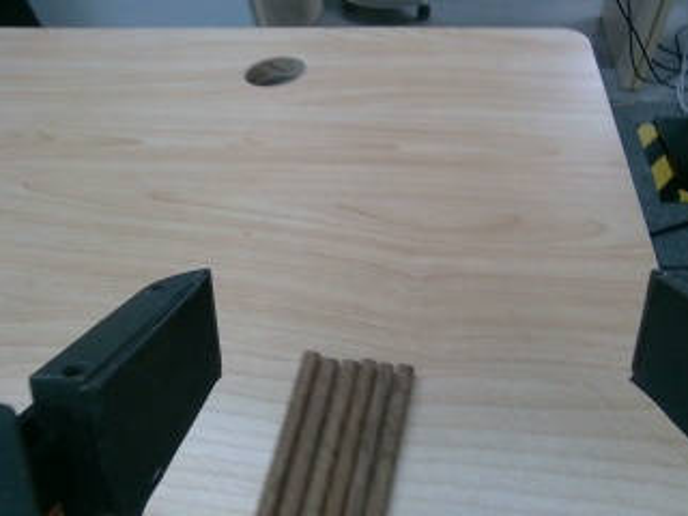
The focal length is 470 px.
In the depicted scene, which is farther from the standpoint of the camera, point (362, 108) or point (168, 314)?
point (362, 108)

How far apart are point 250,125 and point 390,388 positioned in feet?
0.735

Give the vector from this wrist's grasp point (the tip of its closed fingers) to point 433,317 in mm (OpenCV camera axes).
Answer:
(22, 18, 95)

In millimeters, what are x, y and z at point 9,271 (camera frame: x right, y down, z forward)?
(-176, 7, 260)

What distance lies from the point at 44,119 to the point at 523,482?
40.2 centimetres

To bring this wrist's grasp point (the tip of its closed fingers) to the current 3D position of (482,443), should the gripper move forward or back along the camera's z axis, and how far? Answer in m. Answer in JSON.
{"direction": "forward", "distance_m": 0.056}

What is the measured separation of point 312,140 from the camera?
311mm

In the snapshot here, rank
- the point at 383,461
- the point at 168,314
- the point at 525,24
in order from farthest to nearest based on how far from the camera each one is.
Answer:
the point at 525,24 → the point at 383,461 → the point at 168,314

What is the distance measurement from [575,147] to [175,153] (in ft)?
0.843

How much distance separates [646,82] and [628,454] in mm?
1545

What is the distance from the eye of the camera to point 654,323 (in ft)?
0.264

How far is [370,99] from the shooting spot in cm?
33.8

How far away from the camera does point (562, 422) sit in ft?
0.551

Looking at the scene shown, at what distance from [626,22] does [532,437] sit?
1.621m

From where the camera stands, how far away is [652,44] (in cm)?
123.8

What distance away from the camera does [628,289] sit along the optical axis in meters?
0.202

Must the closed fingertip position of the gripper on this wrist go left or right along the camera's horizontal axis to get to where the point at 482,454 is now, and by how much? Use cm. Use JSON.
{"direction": "right", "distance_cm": 3.2}

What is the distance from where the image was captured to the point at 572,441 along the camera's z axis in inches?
6.41

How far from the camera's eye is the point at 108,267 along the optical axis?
0.254 metres

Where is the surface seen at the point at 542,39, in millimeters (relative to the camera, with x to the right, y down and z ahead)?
(165, -181, 373)

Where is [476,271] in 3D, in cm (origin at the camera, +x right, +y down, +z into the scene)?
(6.4, 0.7, 22.1)

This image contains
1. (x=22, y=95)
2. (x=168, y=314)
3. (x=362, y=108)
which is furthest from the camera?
(x=22, y=95)

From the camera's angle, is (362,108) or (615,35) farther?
(615,35)

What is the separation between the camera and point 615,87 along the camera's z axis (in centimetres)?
136.3

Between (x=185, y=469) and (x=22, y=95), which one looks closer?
(x=185, y=469)

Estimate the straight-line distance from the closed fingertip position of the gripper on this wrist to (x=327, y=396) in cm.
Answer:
8.8

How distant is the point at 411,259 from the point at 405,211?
35 mm
